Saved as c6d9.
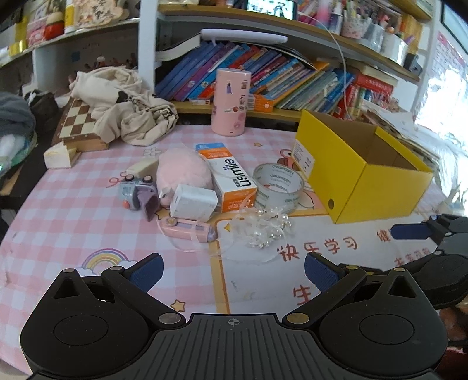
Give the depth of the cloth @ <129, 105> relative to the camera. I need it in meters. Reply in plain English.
Estimated at 0.413 m.
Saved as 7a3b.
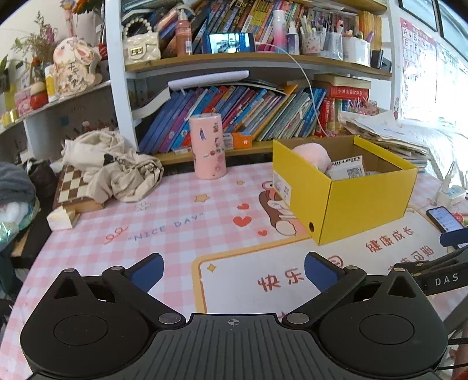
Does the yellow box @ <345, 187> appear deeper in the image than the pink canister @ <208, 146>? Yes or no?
No.
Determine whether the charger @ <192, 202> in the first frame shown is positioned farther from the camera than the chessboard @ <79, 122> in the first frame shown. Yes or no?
No.
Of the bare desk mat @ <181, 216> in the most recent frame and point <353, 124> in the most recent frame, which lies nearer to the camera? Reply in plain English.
The bare desk mat @ <181, 216> in the most recent frame is closest.
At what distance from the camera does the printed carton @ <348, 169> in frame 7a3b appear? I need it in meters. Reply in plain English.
About 0.393 m from the camera.
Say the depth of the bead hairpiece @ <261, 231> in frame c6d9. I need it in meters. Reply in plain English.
It's 0.302 m away.
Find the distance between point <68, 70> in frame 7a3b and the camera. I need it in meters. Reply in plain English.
0.385 m.
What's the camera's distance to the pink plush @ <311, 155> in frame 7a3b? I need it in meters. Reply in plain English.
Estimated at 0.378 m.
